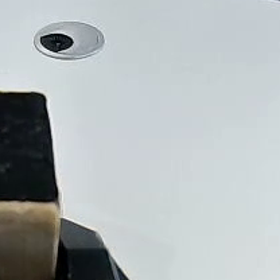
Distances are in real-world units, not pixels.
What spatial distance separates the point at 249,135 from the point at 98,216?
0.107 meters

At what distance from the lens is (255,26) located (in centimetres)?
35.5

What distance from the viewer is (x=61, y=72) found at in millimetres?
291

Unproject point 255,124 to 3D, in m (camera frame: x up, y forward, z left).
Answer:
(0.007, 0.274, -0.065)

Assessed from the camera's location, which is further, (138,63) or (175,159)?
(138,63)

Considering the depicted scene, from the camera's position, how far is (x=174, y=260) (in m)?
0.196

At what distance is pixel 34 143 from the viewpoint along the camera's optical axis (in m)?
0.075

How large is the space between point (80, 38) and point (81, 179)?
0.459 ft

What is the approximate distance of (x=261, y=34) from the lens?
1.141 ft

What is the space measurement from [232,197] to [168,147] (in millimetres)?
45

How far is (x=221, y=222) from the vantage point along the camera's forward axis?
0.712ft

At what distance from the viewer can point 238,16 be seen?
363mm

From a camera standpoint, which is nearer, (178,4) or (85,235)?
(85,235)

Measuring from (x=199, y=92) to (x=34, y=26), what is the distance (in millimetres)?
138

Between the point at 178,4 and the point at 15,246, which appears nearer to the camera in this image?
the point at 15,246

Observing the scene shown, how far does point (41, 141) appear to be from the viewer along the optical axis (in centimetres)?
7.6

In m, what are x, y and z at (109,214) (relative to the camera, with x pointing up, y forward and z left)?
(-0.038, 0.209, 0.014)

